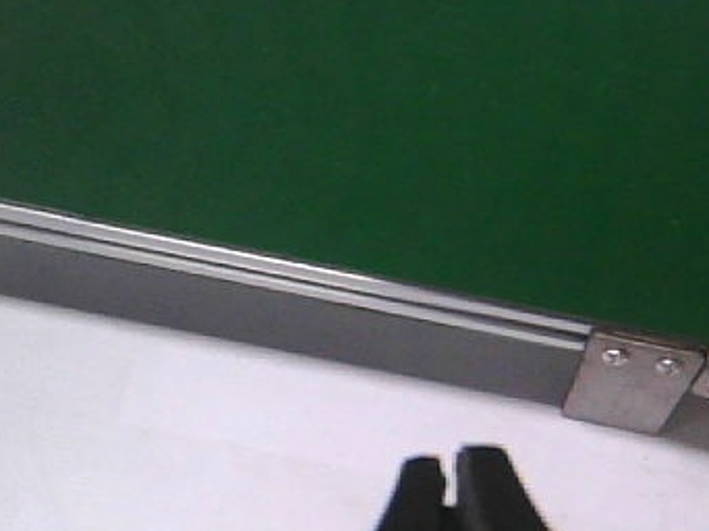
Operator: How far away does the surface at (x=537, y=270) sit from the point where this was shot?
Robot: Roughly 29.3 centimeters.
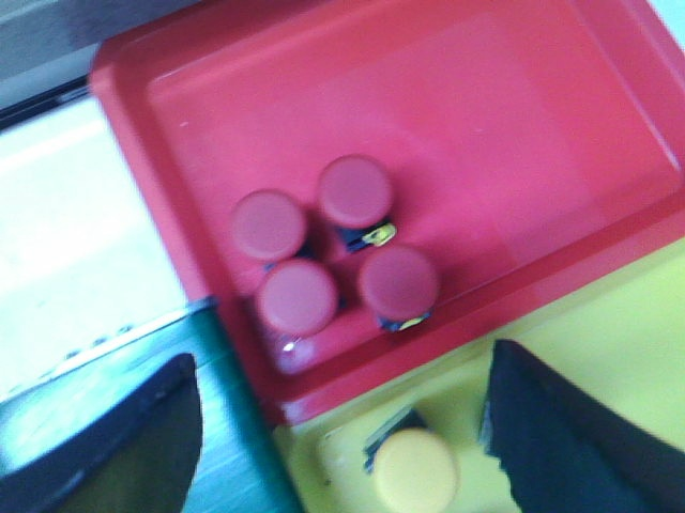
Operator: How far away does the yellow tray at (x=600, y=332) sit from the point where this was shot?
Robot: Roughly 31.7 centimeters.
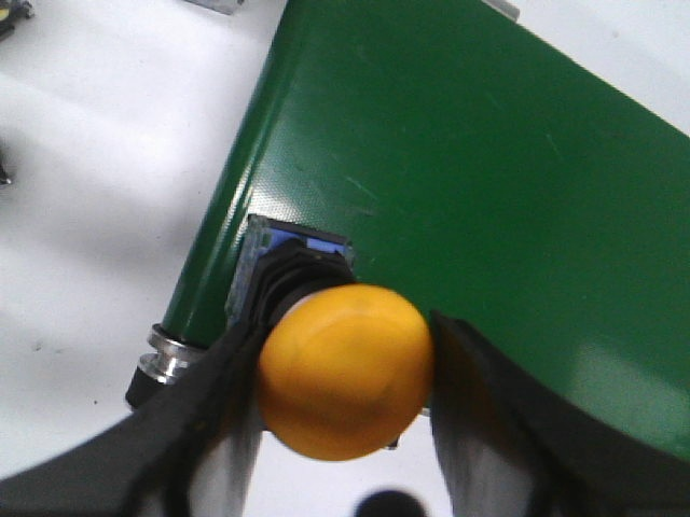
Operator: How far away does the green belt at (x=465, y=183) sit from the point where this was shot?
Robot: Roughly 20.2 centimeters.
